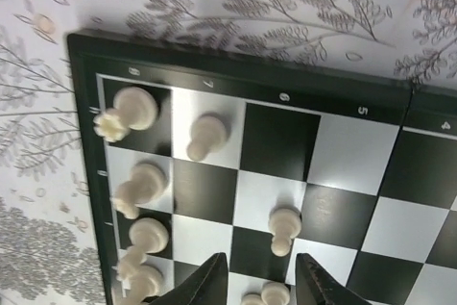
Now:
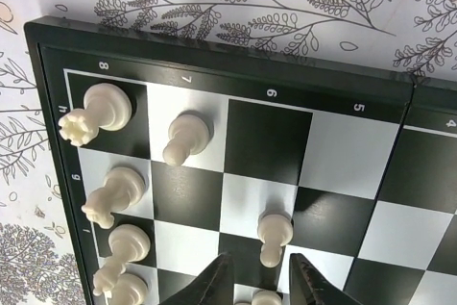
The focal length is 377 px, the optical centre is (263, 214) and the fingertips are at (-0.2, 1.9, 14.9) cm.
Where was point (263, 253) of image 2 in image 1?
[274, 243]
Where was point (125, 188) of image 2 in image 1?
[148, 182]
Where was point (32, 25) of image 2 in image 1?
[74, 36]
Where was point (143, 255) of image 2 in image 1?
[162, 247]
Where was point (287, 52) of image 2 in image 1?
[298, 61]
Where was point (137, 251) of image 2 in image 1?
[157, 242]
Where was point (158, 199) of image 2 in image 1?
[178, 194]
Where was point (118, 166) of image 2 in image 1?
[142, 163]
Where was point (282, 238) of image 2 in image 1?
[292, 230]
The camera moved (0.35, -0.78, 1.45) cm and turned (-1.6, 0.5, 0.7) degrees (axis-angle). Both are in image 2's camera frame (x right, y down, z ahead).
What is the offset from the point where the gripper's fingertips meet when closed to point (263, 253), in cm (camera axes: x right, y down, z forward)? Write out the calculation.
In image 1: (274, 243)
Lens distortion: small
Without the rotation = (274, 243) rotated by (1.6, -0.5, -0.7) degrees = (271, 232)
Parallax in y = 232 - 253 = -21 px
Pixels from centre = 232 - 214 = 18 px
Depth = (focal length × move down - pixels from centre × move ahead) / parallax = (377 × (-0.78) - 18 × 1.45) / (-21) = (-294.06 - 26.1) / (-21) = -320.16 / (-21) = 15.2 cm
Right of the camera = (x - centre x) × depth / focal length = (263 - 263) × 15.2 / 377 = 0.0 cm
Down from the camera = (y - centre y) × depth / focal length = (253 - 214) × 15.2 / 377 = 1.6 cm
Offset = (right, down, depth) - fingertips = (0.0, 1.6, 15.2) - (-0.2, 1.9, 14.9) = (0.2, -0.3, 0.3) cm
Between the fingers? yes
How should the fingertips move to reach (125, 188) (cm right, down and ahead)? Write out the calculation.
In image 1: (148, 182)
Lens distortion: small
Without the rotation = (148, 182) rotated by (1.6, -0.5, -0.7) degrees = (144, 173)
Parallax in x = 144 - 125 = 19 px
Pixels from centre = 144 - 263 = -119 px
Depth = (focal length × move right - pixels from centre × move ahead) / parallax = (377 × 0.35 - (-119) × 1.45) / 19 = (131.95 - (-172.55)) / 19 = 304.5 / 19 = 16.0 cm
Right of the camera = (x - centre x) × depth / focal length = (125 - 263) × 16.0 / 377 = -5.9 cm
Down from the camera = (y - centre y) × depth / focal length = (188 - 214) × 16.0 / 377 = -1.1 cm
Offset = (right, down, depth) - fingertips = (-5.9, -1.1, 16.0) - (-0.2, 1.9, 14.9) = (-5.7, -3.0, 1.1) cm
Between the fingers? no
